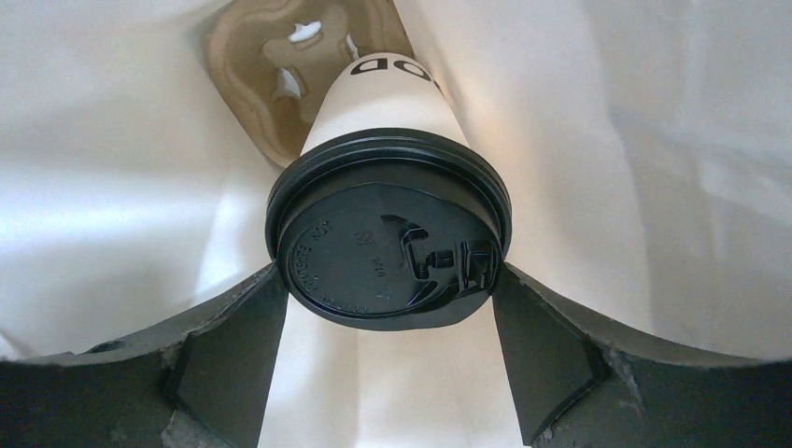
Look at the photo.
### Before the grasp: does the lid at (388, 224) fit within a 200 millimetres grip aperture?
Yes.

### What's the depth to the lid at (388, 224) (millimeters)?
126 millimetres.

